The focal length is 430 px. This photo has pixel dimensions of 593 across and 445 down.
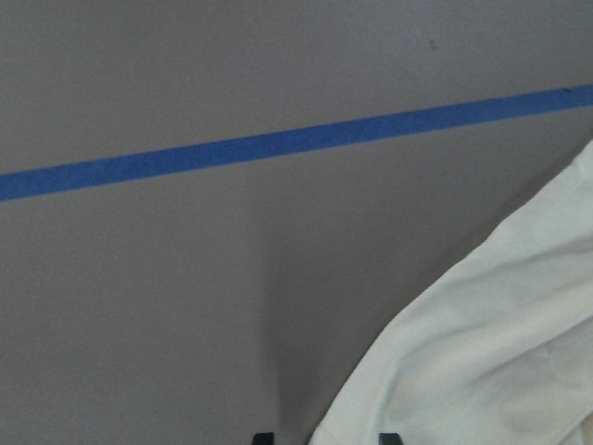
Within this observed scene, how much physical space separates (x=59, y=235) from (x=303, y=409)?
0.375 ft

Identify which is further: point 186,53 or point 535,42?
point 535,42

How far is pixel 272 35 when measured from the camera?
7.04 inches

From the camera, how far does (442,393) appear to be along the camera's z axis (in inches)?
6.72

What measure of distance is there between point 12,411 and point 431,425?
157 millimetres

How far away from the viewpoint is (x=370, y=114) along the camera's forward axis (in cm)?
18.2

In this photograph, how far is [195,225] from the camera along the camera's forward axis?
0.554 feet

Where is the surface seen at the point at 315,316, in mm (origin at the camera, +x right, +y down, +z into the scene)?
(7, 37, 173)

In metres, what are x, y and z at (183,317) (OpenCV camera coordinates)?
(-0.043, 0.036, 0.166)

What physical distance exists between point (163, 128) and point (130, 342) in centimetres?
8.3

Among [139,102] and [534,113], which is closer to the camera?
[139,102]

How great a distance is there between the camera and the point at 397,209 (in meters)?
0.181

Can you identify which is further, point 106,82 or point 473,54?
point 473,54

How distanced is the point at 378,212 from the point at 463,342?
0.063 metres

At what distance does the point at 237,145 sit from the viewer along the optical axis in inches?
6.82

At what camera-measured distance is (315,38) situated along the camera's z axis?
181 mm

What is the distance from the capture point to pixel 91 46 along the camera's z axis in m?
0.168

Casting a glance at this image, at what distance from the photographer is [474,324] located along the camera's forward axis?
0.176 metres

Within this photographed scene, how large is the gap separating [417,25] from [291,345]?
14.7 cm

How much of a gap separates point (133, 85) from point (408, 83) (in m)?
0.113

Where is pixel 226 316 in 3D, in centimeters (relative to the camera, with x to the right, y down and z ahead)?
(-2.7, 3.6, 16.8)
